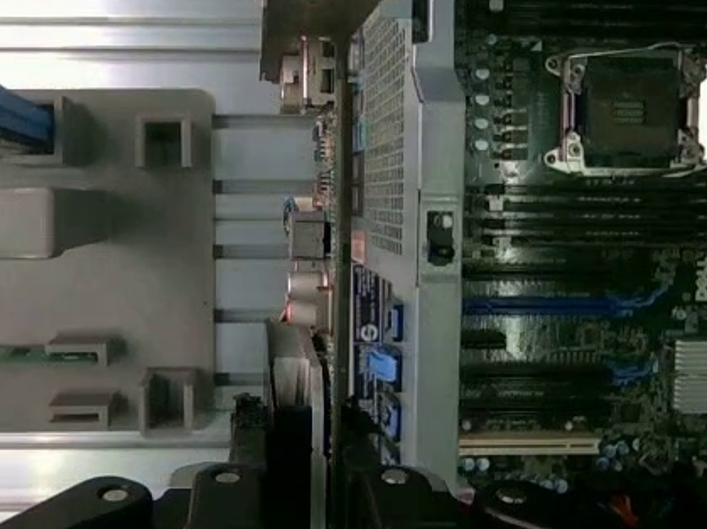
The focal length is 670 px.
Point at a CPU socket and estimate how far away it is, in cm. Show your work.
Pixel: (628, 100)
Edge pixels: (562, 111), (696, 111)
Span in pixels = 696 - 562 = 134 px
Actual span ~ 8.0 cm
Distance = focal length * actual span / span in pixels = 670 * 8.0 / 134 = 40.0 cm
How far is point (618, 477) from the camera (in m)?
0.392
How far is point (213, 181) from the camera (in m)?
0.407
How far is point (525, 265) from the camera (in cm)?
39.4
